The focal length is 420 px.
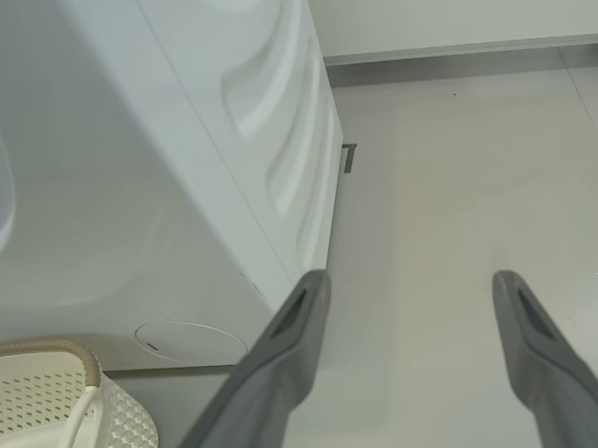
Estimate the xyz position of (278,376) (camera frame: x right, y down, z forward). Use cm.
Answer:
(-0.4, 2.8, 7.6)

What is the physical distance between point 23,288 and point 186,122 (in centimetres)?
22.2

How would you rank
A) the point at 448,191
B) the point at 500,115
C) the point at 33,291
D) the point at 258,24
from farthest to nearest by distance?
the point at 500,115 > the point at 448,191 > the point at 258,24 > the point at 33,291

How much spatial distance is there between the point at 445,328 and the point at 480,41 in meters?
0.562

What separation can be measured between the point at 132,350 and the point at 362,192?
391 mm

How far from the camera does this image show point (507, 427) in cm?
36.7

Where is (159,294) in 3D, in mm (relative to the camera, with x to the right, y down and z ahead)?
(-117, 61, 381)

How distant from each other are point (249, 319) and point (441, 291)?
248mm

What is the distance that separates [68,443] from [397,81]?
2.658 feet

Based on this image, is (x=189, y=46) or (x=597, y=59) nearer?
(x=189, y=46)

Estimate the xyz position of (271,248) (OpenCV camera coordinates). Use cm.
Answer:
(-2.6, 2.3, 40.3)

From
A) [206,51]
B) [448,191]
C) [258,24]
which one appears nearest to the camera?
[206,51]

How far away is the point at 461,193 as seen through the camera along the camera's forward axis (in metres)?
0.612

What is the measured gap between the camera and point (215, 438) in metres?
0.064

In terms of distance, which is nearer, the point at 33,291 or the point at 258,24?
the point at 33,291

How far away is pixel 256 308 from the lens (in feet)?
1.253

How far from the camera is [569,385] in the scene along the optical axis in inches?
2.50

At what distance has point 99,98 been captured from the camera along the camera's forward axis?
24.8 cm

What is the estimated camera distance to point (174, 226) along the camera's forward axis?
1.029 feet

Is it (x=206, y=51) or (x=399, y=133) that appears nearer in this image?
(x=206, y=51)

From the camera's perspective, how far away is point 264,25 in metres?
0.454

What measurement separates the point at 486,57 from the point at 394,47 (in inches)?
9.17

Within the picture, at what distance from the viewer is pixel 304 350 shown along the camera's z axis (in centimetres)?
8.4
